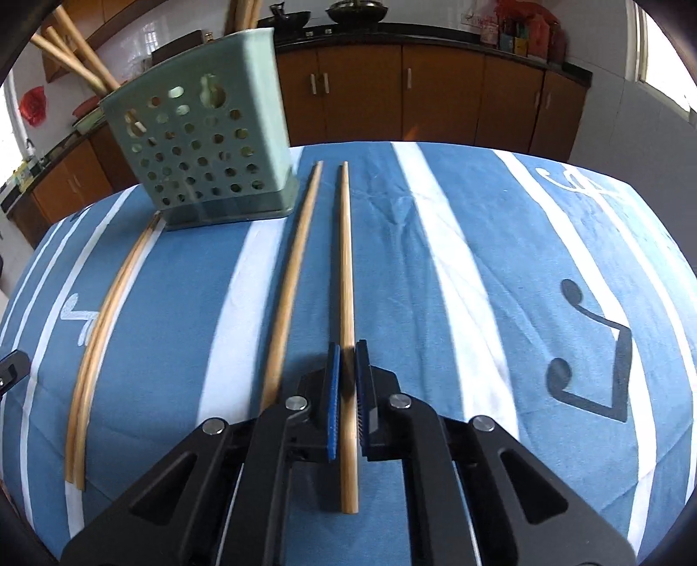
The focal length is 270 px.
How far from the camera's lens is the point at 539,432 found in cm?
9.3

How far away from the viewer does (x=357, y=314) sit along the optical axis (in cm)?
14.4

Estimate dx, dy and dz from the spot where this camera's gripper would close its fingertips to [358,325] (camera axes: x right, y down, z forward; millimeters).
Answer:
(4, -14, 11)

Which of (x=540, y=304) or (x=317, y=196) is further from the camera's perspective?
(x=317, y=196)

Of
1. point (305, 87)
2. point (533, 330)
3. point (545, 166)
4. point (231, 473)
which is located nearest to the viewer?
point (231, 473)

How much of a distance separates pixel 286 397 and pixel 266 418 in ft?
0.171

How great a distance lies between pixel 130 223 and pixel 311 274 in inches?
9.70

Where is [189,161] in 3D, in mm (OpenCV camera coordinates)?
(-115, -87, 156)

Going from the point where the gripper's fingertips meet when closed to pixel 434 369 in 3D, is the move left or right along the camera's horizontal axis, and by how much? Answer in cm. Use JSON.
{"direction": "right", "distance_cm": 4.1}

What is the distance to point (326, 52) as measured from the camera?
0.847 m

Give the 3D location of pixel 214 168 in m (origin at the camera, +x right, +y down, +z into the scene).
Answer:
(-0.096, -0.082, 0.164)

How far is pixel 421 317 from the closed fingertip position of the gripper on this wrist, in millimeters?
44

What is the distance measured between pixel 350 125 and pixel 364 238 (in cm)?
122.3

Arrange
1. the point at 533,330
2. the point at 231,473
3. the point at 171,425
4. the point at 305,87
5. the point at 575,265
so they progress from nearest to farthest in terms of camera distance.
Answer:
the point at 231,473, the point at 171,425, the point at 533,330, the point at 575,265, the point at 305,87

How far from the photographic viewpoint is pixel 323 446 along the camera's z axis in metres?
0.062

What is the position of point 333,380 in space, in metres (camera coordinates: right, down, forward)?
(-0.005, 0.034, 0.090)

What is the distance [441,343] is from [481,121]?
1.446m

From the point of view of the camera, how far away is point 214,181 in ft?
0.568

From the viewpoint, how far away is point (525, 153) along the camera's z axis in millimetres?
1199

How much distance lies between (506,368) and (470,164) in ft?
0.716

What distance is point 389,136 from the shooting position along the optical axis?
3.953ft

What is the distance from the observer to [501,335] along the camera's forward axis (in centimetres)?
13.0

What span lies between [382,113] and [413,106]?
6.28 inches

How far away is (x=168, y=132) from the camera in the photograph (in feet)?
0.434

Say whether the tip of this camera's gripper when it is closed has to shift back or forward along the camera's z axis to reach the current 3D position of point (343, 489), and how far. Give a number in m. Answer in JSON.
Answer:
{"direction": "back", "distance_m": 0.041}

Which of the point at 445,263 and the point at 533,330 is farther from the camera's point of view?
the point at 445,263

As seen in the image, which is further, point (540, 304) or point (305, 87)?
point (305, 87)
